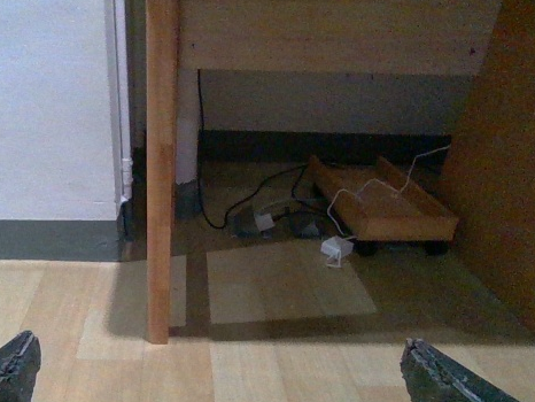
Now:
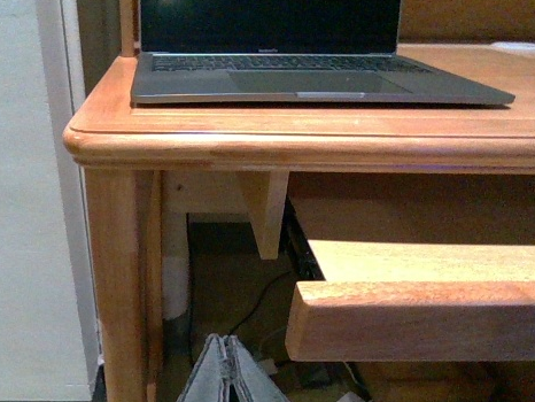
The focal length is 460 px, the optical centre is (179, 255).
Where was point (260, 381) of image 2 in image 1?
on the gripper
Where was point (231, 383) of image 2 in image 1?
on the gripper
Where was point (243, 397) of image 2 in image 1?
on the gripper
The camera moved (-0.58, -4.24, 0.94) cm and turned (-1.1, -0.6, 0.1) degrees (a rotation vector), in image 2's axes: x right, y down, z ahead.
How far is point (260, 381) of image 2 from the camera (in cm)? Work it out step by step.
Same point in image 1: it moves with the camera, so can't triangulate
Estimated depth ~ 8.3 cm
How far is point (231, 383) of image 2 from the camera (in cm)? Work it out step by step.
Same point in image 1: it moves with the camera, so can't triangulate
Estimated depth ~ 8.2 cm
